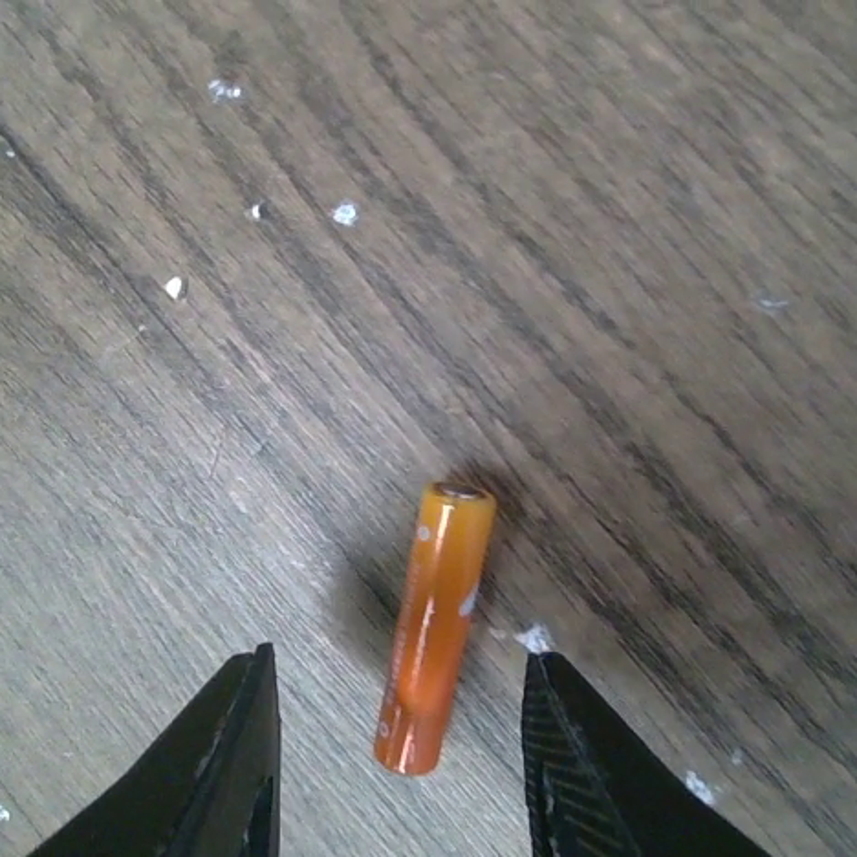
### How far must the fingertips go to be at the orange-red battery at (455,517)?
2.4cm

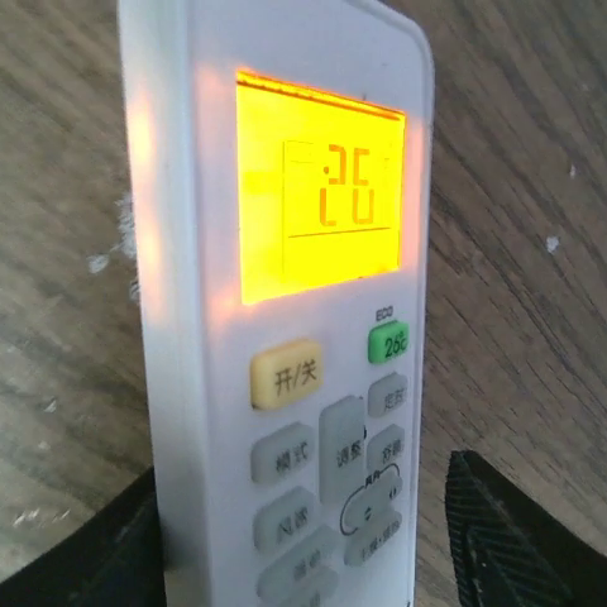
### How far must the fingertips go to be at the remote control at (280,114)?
6.8cm

